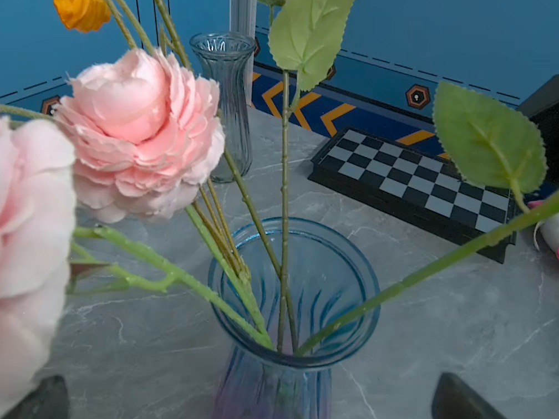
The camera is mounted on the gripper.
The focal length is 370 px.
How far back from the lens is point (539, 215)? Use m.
I'd say 0.156 meters.

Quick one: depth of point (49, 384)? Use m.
The camera is 0.082 meters from point (49, 384).

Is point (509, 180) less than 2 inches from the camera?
No

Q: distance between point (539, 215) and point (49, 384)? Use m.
That's roughly 0.174 meters.

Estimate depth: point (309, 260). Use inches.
Roughly 10.4 inches from the viewpoint.

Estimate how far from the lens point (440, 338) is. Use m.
0.472 meters or so.

